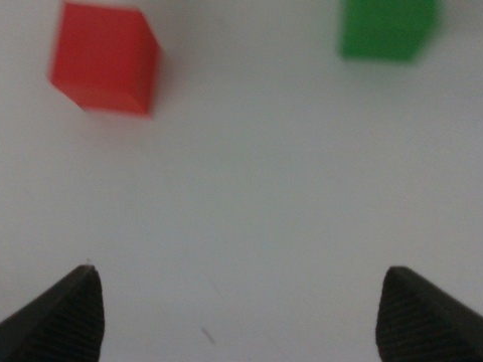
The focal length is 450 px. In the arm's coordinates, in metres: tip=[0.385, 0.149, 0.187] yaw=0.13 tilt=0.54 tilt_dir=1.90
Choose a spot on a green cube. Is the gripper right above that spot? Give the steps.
Green cube: at (389, 25)
Spot straight below the gripper: (258, 278)
Offset right in the image: about 0.077 m
Offset up in the image: about 0.145 m
Image right, in the arm's axes = (cos(yaw), sin(yaw)) = (cos(0.13), sin(0.13)) = (0.992, 0.130)
Image up, in the arm's axes = (-sin(yaw), cos(yaw)) = (-0.130, 0.992)
Move = offset right * image right + offset up * image up = 0.077 * (0.992, 0.130) + 0.145 * (-0.130, 0.992) = (0.058, 0.154) m
Goal = tip + move = (0.385, 0.149) + (0.058, 0.154) = (0.443, 0.303) m
Distance to move = sqrt(0.058^2 + 0.154^2) = 0.165 m
Lined up (within 0.02 m)? 0.165 >= 0.02, so no
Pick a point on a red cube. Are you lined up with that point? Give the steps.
Red cube: at (108, 50)
Spot straight below the gripper: (258, 278)
Offset right in the image: about -0.086 m
Offset up in the image: about 0.132 m
Image right, in the arm's axes = (cos(yaw), sin(yaw)) = (cos(0.13), sin(0.13)) = (0.992, 0.130)
Image up, in the arm's axes = (-sin(yaw), cos(yaw)) = (-0.130, 0.992)
Move = offset right * image right + offset up * image up = -0.086 * (0.992, 0.130) + 0.132 * (-0.130, 0.992) = (-0.102, 0.120) m
Goal = tip + move = (0.385, 0.149) + (-0.102, 0.120) = (0.283, 0.269) m
Distance to move = sqrt((-0.102)^2 + 0.120^2) = 0.157 m
Lined up (within 0.02 m)? 0.157 >= 0.02, so no
